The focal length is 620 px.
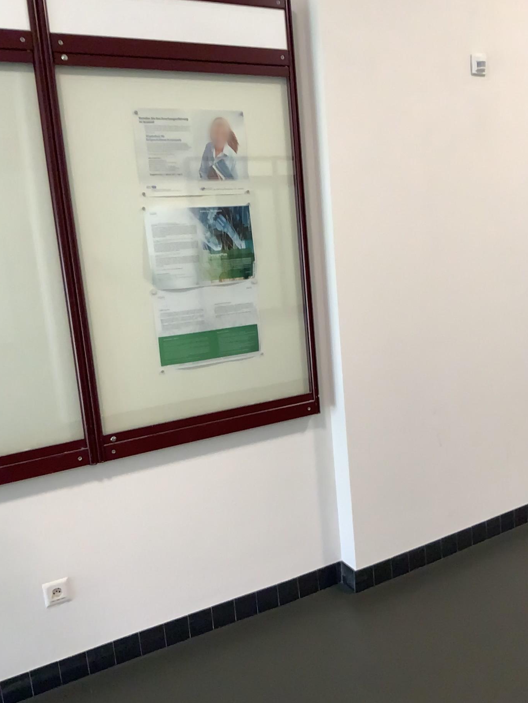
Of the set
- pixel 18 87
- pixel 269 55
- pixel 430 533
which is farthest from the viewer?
pixel 430 533

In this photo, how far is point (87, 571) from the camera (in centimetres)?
224

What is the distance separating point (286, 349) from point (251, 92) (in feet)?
3.24

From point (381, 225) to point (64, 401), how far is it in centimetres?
142

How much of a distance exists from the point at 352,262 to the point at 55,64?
1.28 meters

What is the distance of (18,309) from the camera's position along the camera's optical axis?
2.02 meters

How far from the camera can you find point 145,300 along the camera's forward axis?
2.21 m

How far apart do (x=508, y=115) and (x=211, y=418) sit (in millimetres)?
1939

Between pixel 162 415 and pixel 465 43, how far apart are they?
2.03 meters

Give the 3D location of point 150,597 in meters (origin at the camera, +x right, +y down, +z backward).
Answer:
(-0.43, 0.94, -2.36)

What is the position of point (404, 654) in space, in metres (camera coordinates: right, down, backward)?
(0.50, 1.09, -2.22)

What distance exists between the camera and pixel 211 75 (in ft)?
7.24

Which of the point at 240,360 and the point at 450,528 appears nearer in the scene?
the point at 240,360

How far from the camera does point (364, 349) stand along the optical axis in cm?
256

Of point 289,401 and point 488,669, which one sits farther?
point 289,401

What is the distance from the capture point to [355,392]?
8.37 feet

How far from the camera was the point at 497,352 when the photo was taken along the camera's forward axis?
2939 mm

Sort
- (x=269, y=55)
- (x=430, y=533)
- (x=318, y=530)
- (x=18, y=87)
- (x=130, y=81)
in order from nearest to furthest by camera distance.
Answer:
(x=18, y=87) → (x=130, y=81) → (x=269, y=55) → (x=318, y=530) → (x=430, y=533)

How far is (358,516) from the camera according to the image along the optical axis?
2632mm

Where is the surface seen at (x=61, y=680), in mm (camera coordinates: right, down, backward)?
(-722, 1175, -2215)

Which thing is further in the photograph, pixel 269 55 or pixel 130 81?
pixel 269 55

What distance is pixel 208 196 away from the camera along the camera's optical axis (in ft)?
7.44

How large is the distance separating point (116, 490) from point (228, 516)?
48cm
